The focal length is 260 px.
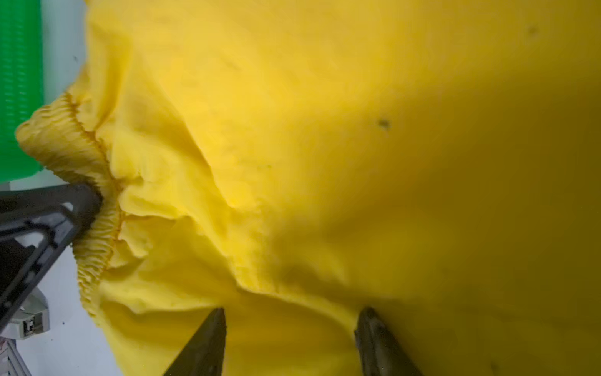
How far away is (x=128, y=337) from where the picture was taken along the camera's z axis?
0.134 m

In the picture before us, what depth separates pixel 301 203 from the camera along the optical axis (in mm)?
102

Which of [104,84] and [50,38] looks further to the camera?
[50,38]

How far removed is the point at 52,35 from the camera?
28.6 cm

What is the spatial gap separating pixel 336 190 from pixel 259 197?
0.033 metres

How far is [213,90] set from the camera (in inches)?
3.97

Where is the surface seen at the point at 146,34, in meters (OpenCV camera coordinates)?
(-0.066, -0.062, 0.105)

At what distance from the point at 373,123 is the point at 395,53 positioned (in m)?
0.021

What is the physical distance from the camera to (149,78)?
115 millimetres

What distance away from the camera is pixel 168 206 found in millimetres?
137

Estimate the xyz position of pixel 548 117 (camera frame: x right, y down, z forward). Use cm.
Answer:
(6.6, -1.8, 7.0)

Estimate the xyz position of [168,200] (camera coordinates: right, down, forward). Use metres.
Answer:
(-0.070, 0.006, 0.135)

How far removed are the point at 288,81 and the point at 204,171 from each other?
0.184 feet

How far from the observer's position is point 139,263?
0.464ft

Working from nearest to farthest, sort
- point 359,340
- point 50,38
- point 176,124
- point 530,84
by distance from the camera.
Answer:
point 530,84, point 359,340, point 176,124, point 50,38

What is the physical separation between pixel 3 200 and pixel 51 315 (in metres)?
0.322

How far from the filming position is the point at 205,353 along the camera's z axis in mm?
74

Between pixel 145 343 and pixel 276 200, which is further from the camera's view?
pixel 145 343

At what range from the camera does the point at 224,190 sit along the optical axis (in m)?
0.114

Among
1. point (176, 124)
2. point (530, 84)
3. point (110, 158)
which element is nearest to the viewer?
point (530, 84)

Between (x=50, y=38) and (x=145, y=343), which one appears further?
(x=50, y=38)

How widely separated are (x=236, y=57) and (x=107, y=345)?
1.006 ft

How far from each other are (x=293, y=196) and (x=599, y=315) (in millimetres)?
91
